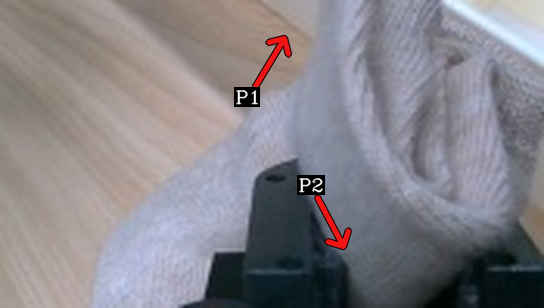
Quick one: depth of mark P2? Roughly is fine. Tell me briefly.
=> I'd say 8 cm.
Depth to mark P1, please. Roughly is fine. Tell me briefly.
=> 27 cm from the camera.
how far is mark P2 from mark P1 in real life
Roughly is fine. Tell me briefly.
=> About 20 cm apart.
